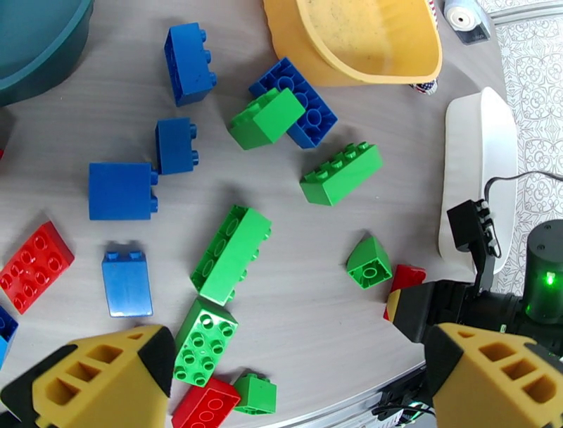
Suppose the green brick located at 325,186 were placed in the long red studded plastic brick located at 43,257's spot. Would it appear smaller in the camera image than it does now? no
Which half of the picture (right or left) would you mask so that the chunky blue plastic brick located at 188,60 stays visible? right
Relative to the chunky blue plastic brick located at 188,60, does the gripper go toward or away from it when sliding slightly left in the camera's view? toward
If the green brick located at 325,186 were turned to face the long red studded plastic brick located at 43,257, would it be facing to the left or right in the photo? left
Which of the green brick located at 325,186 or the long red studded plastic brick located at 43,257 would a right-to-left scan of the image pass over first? the green brick
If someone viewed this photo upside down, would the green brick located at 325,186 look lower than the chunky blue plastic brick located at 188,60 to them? no
